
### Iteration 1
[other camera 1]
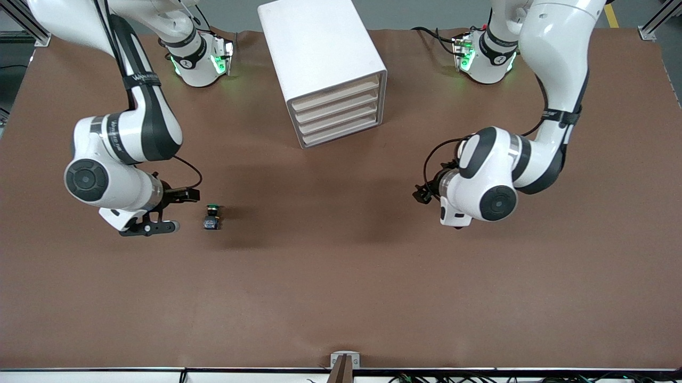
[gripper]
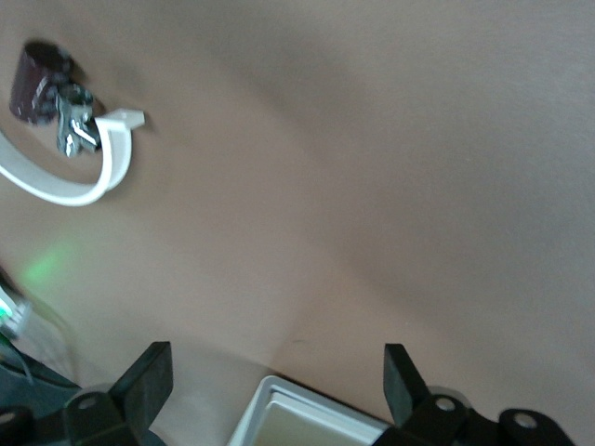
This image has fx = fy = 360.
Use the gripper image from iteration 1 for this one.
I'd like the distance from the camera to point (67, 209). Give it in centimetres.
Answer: about 36.9cm
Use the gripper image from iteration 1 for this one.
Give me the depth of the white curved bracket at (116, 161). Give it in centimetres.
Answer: about 28.6cm

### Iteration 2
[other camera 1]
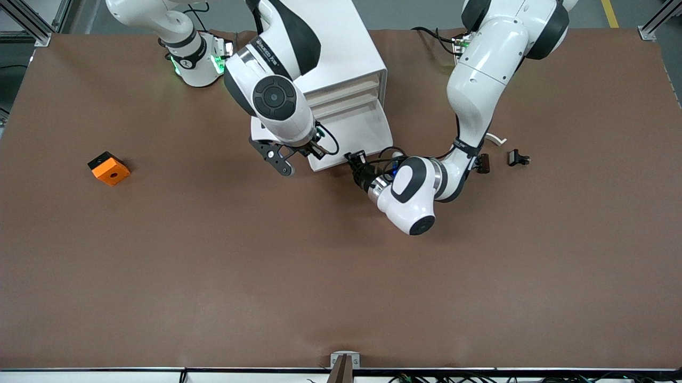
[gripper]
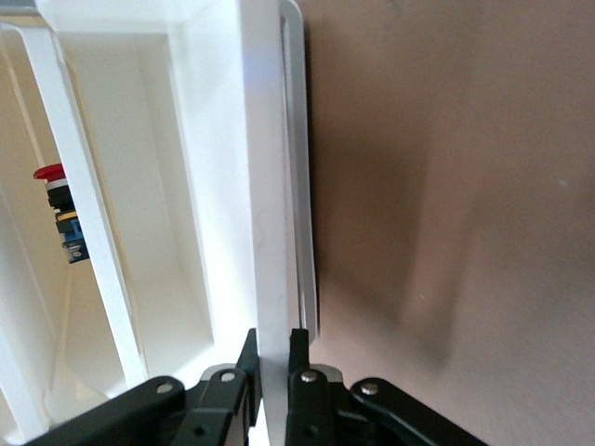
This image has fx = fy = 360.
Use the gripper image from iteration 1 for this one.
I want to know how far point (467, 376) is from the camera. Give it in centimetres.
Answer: about 35.1cm

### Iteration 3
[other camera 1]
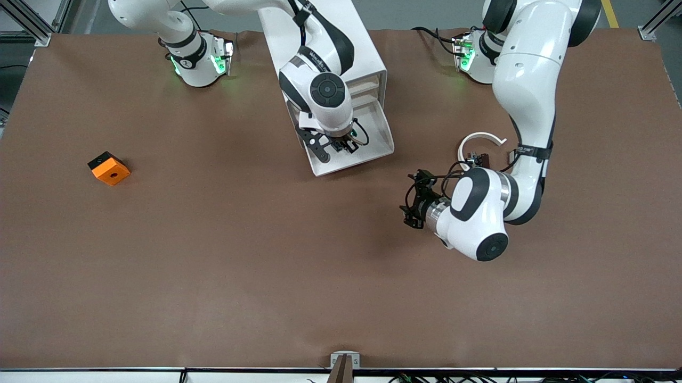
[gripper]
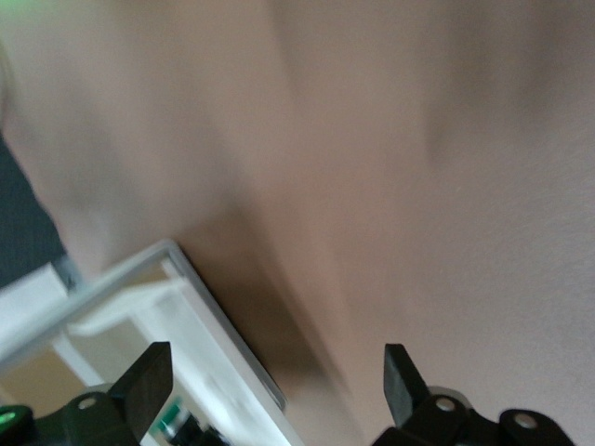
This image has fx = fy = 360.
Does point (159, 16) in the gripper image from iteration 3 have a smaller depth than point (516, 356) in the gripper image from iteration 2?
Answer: no
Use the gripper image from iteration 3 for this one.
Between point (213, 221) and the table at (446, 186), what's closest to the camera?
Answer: the table at (446, 186)
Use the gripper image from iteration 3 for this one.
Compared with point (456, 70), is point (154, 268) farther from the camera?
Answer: yes
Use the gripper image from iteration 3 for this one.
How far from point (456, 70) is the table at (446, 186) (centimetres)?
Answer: about 6.4cm
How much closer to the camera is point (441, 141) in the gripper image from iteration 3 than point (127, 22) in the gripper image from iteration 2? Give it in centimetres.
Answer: 3.2cm
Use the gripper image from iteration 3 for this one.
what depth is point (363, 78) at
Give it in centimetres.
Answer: about 20.6cm
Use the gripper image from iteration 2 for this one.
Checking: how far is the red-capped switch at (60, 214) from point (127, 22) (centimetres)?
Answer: about 15.1cm
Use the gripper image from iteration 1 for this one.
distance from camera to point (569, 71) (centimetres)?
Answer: about 18.7cm
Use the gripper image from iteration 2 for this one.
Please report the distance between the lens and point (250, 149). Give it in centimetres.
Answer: about 11.1cm
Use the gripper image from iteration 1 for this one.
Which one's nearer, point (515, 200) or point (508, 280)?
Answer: point (515, 200)
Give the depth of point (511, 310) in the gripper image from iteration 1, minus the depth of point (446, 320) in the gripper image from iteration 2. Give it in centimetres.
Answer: 9.6cm
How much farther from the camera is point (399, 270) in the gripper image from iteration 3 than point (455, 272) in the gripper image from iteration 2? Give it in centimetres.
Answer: 8.2cm
